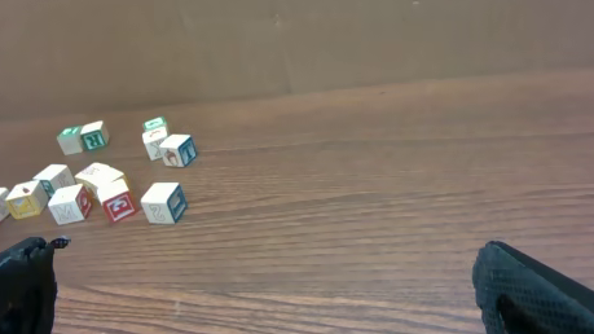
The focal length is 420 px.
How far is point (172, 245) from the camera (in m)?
0.392
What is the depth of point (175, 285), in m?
0.346
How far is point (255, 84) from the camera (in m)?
0.671
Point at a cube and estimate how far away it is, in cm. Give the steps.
Position in the image: (165, 205)
Opposite edges: (141, 203), (187, 203)
Apparent span = 187 − 141 = 46 px
True span ≈ 4.5 cm
Depth = focal length × true span ÷ apparent span = 420 × 4.5 ÷ 46 = 41.1 cm
